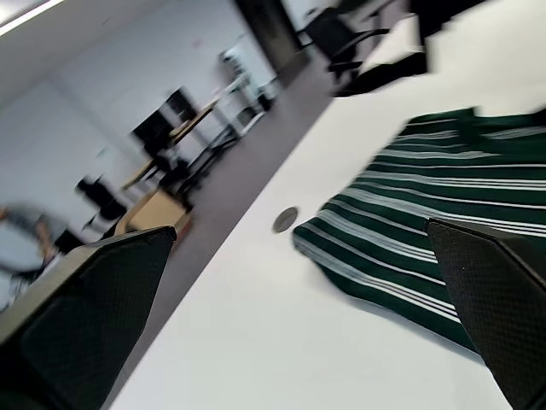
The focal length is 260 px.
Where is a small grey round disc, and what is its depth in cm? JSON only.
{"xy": [285, 219], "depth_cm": 42.4}
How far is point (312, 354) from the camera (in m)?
0.241
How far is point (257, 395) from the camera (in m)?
0.248
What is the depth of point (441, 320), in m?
0.201
